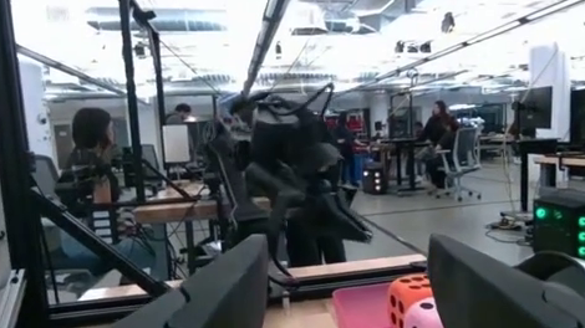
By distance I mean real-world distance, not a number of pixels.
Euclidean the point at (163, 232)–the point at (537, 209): 3.1 m
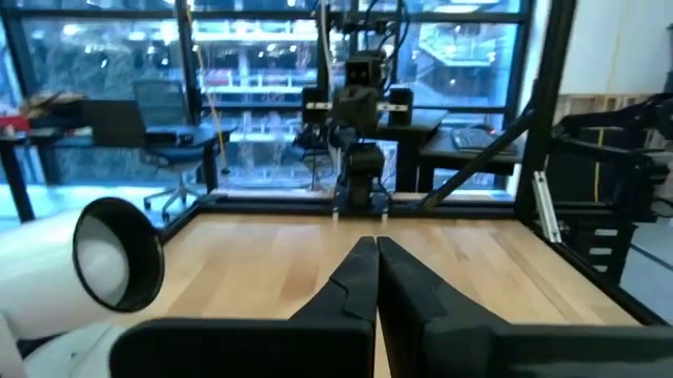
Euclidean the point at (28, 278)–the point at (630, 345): 0.3 m
